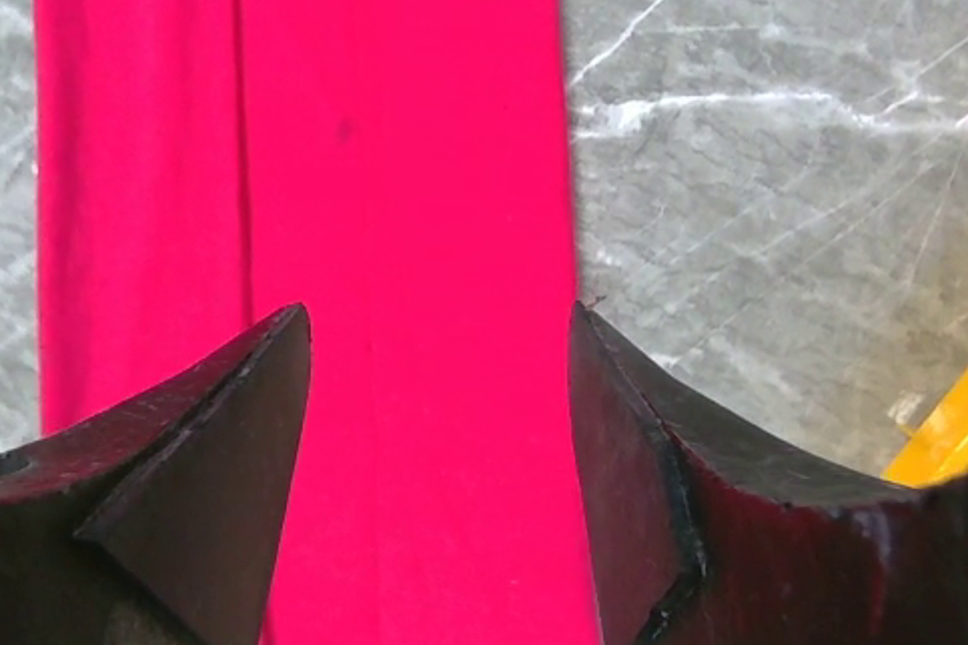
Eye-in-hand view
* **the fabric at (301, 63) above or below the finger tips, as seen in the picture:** above
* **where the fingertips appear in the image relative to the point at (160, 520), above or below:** above
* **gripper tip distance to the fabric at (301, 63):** 22 cm
